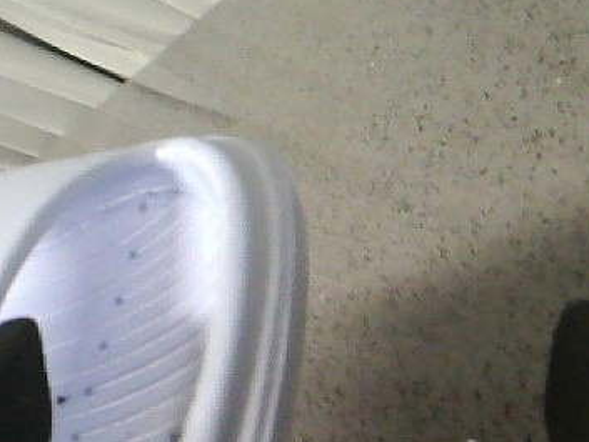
The range from the camera to point x=0, y=87 is 42.7 inches.
The real-world distance between point x=299, y=59 and point x=94, y=264 is approximately 15.4 inches.
The estimated distance from point x=0, y=87 to point x=37, y=110 is 2.6 inches.
Comparing point x=37, y=110 with point x=94, y=264, the object at greater depth is point x=37, y=110.
Out of point x=316, y=432 and point x=119, y=85, the one further from the camera is point x=119, y=85.
